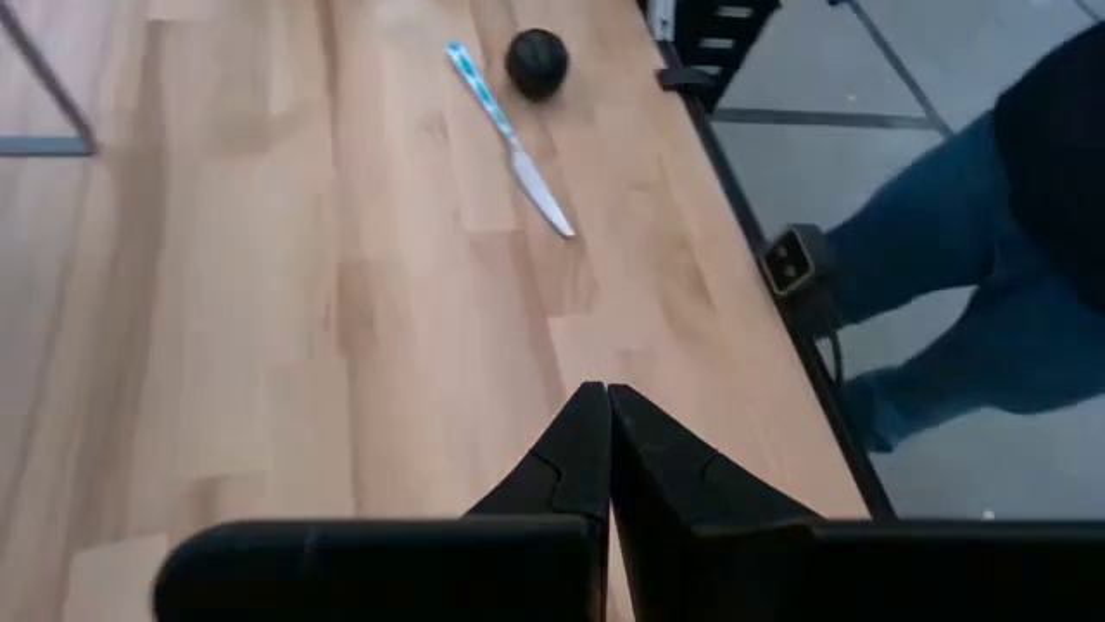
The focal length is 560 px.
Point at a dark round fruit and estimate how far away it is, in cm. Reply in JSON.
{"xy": [537, 63], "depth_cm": 48.5}
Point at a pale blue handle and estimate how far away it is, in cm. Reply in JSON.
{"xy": [510, 140], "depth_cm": 48.2}
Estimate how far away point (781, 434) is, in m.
0.407
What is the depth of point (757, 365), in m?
0.432
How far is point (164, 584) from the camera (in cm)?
3.5
